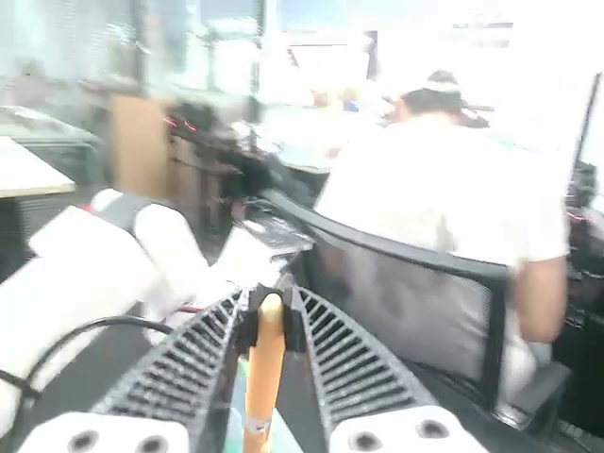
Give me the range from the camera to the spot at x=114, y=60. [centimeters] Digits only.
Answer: 293.6
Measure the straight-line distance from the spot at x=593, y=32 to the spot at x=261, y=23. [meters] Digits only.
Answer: 1.914
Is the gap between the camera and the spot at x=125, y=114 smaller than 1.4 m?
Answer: nope
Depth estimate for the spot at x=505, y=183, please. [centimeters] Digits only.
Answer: 67.6
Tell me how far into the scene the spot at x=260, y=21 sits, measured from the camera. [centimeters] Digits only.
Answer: 289.7
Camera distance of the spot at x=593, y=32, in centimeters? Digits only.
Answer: 185.0
